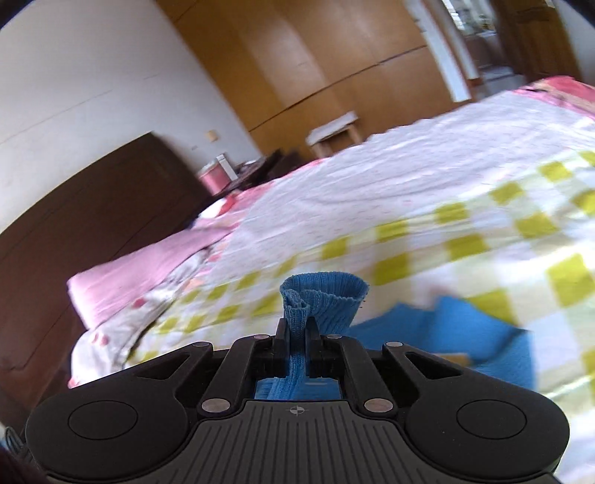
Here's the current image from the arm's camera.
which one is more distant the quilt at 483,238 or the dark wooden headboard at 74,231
The dark wooden headboard is the more distant one.
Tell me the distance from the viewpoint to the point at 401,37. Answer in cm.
Roughly 141.1 cm.
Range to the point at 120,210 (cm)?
104.5 cm, roughly.
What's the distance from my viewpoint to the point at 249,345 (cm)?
Roughly 8.9 cm from the viewpoint.
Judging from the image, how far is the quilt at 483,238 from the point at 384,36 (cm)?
Straight line: 193.8 cm.
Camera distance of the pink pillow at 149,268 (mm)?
Somewhere near 865 mm.
